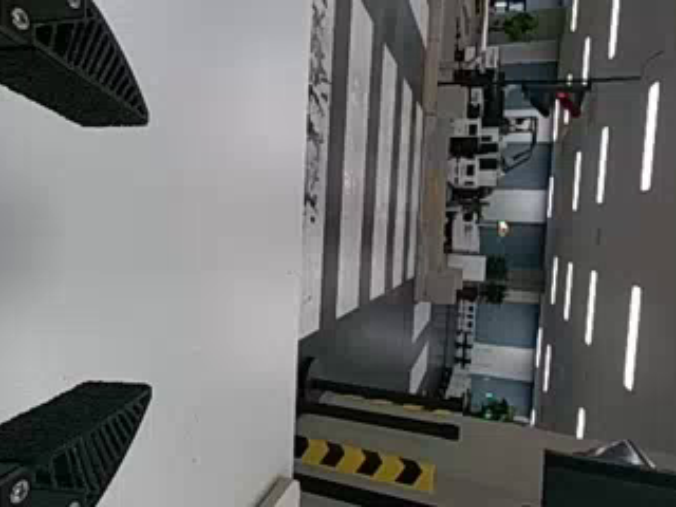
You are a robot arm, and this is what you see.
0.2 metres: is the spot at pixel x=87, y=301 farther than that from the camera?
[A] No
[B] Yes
[B] Yes

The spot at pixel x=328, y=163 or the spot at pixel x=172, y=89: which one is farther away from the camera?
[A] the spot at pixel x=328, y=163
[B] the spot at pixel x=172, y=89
[A] the spot at pixel x=328, y=163

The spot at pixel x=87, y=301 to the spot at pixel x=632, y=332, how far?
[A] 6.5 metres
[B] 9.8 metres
[A] 6.5 metres

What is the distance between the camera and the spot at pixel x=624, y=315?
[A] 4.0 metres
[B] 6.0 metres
[B] 6.0 metres

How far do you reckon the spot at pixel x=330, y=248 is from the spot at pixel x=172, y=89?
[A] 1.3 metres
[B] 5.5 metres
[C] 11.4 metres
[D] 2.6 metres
[D] 2.6 metres

